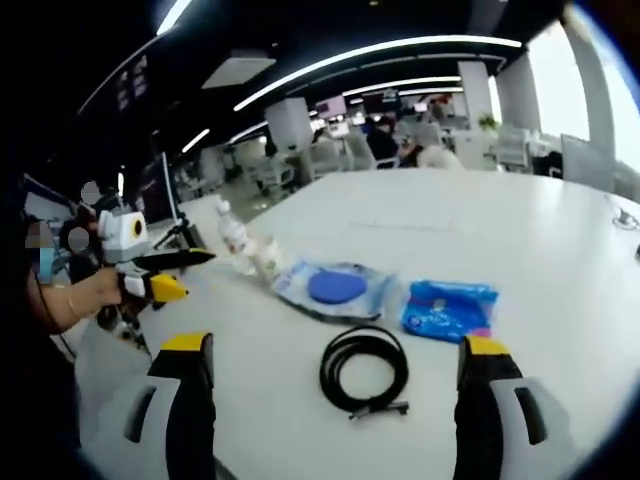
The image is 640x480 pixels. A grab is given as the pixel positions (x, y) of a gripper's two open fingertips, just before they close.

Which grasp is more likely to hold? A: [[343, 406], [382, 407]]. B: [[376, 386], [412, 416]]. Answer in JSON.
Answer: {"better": "B", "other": "too_narrow"}

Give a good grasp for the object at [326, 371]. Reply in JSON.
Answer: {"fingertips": [[377, 361], [399, 327]]}

